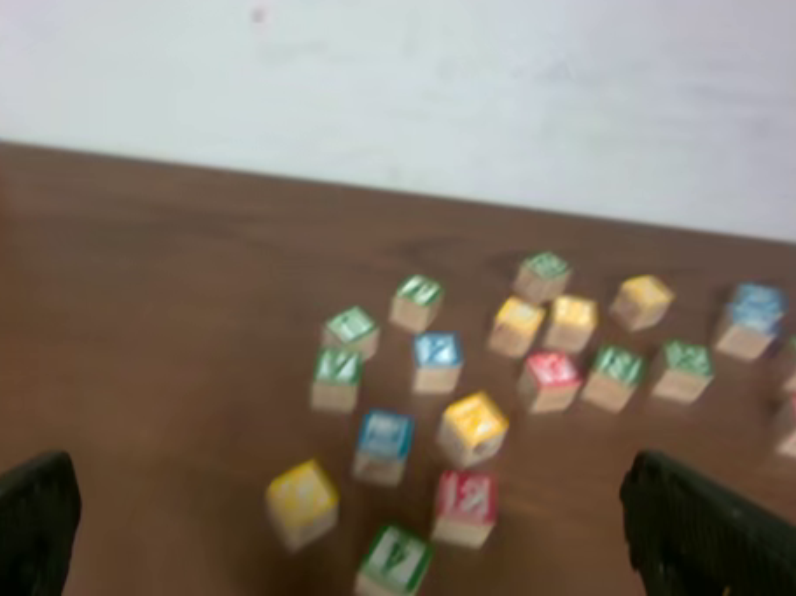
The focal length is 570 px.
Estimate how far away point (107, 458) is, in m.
0.368
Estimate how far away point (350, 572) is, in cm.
32.2
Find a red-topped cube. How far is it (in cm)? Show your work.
Location: (467, 490)
Edges: (462, 545), (469, 472)
Size in the image = √((469 − 462)² + (545 − 472)²) = 73 px
True size ≈ 4.2 cm
Depth = focal length × true size ÷ size in the image = 570 × 4.2 ÷ 73 = 32.8 cm
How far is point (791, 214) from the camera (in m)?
0.560
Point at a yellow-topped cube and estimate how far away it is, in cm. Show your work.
Location: (300, 492)
Edges: (285, 474), (320, 535)
Size in the image = √((320 − 285)² + (535 − 474)²) = 70 px
True size ≈ 4.0 cm
Depth = focal length × true size ÷ size in the image = 570 × 4.0 ÷ 70 = 32.6 cm
